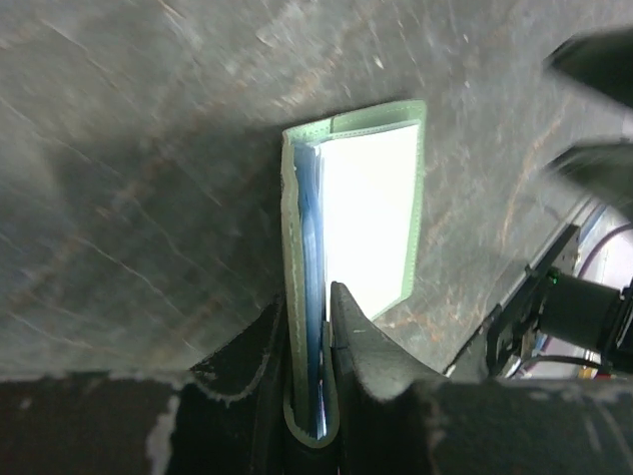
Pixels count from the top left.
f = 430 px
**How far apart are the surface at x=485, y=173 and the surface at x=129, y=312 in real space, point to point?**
roughly 23.2 centimeters

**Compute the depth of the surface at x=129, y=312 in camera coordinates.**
The surface at x=129, y=312 sits about 12.8 centimeters away.

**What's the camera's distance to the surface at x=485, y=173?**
About 27.8 centimeters from the camera.

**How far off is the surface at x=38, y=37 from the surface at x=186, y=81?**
They're about 3.7 centimeters apart.

